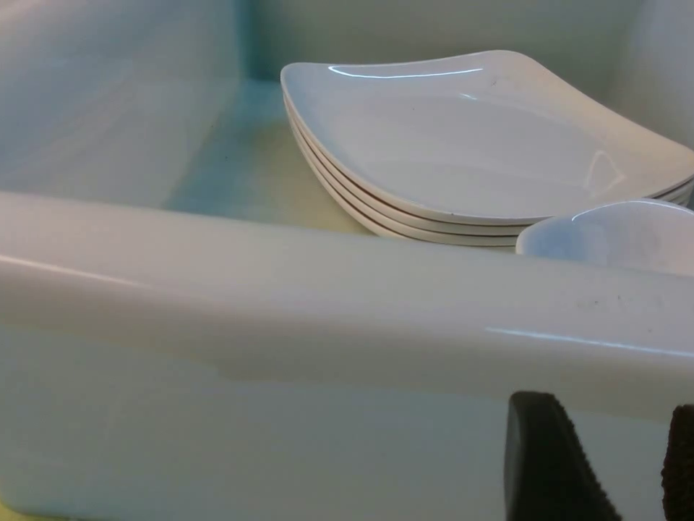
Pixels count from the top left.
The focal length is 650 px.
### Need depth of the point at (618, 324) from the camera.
5.5 inches

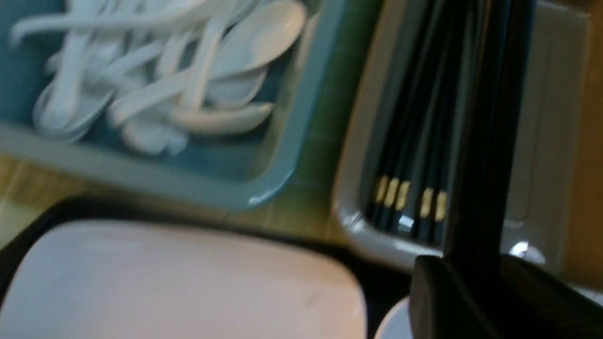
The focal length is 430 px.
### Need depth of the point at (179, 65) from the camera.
12.6 inches

